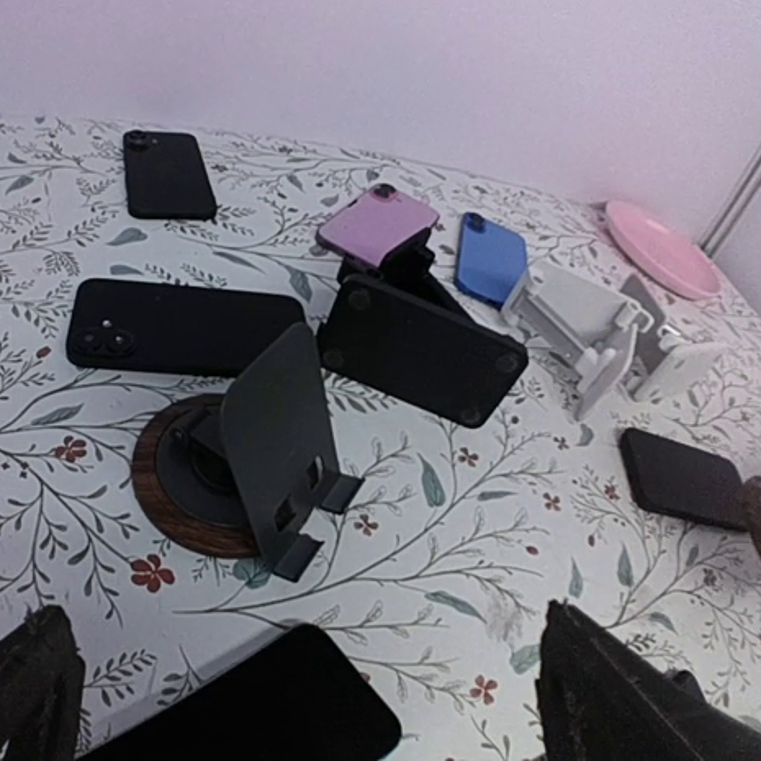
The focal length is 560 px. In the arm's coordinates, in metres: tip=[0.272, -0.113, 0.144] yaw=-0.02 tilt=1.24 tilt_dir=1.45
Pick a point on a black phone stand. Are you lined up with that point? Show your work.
Black phone stand: pixel (254, 465)
Where the gripper would land, going straight down: (215, 724)
Offset right in the image ≈ 0.001 m
Offset up in the image ≈ 0.094 m
Image right, in the arm's axes = (cos(yaw), sin(yaw)) = (cos(-0.02), sin(-0.02)) = (1.000, -0.020)
Image up, in the arm's axes = (-sin(yaw), cos(yaw)) = (0.020, 1.000)
Move = offset right * image right + offset up * image up = 0.001 * (1.000, -0.020) + 0.094 * (0.020, 1.000) = (0.003, 0.094) m
New position = tip + move = (0.272, -0.113) + (0.003, 0.094) = (0.275, -0.019) m
Distance to move = sqrt(0.003^2 + 0.094^2) = 0.094 m
Lined up (within 0.02 m)? 0.094 >= 0.02, so no
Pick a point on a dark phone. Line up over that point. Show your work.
Dark phone: pixel (679, 481)
Where the gripper would land, going straight down: (215, 724)
Offset right in the image ≈ 0.323 m
Offset up in the image ≈ 0.150 m
Image right, in the arm's axes = (cos(yaw), sin(yaw)) = (cos(-0.02), sin(-0.02)) = (1.000, -0.020)
Image up, in the arm's axes = (-sin(yaw), cos(yaw)) = (0.020, 1.000)
Move = offset right * image right + offset up * image up = 0.323 * (1.000, -0.020) + 0.150 * (0.020, 1.000) = (0.326, 0.144) m
New position = tip + move = (0.272, -0.113) + (0.326, 0.144) = (0.598, 0.031) m
Distance to move = sqrt(0.326^2 + 0.144^2) = 0.356 m
Lined up to begin with (within 0.02 m)? 0.356 >= 0.02, so no
